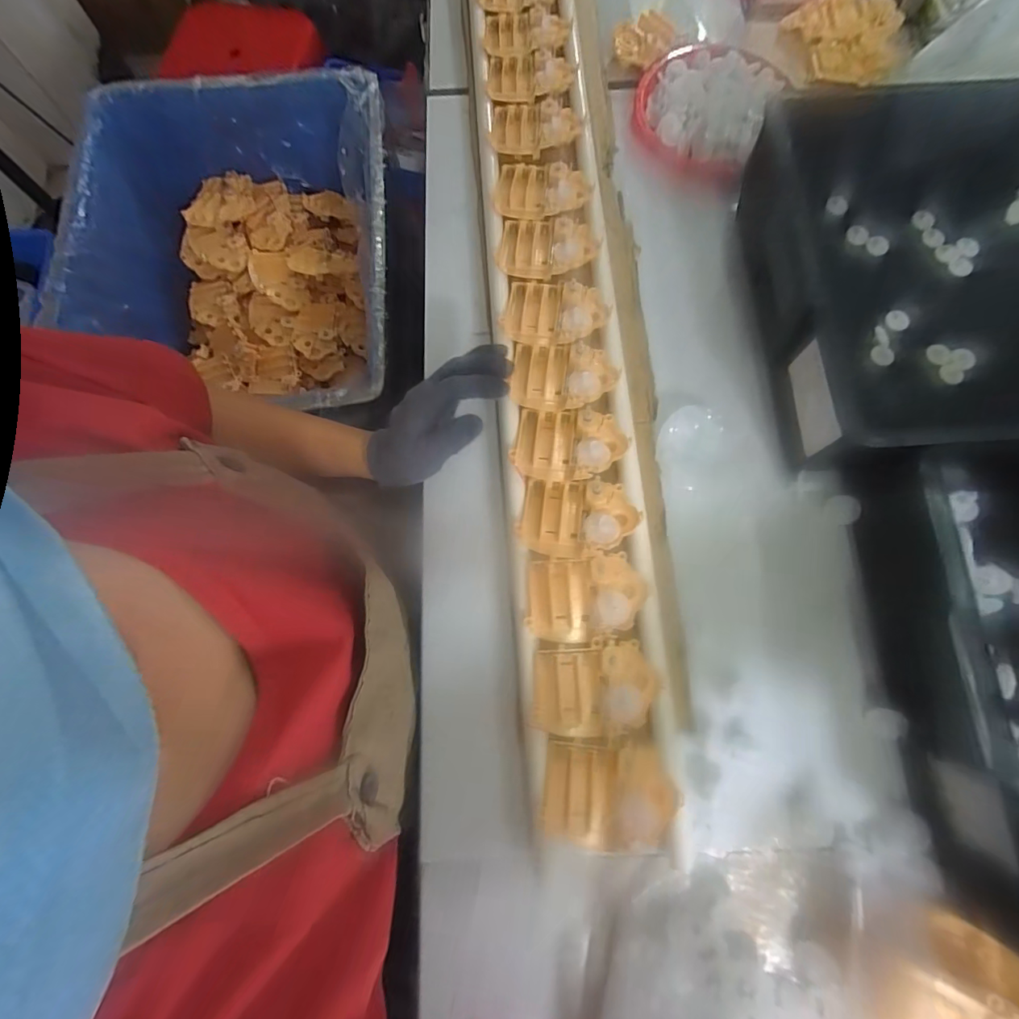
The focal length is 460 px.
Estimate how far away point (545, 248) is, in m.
0.45
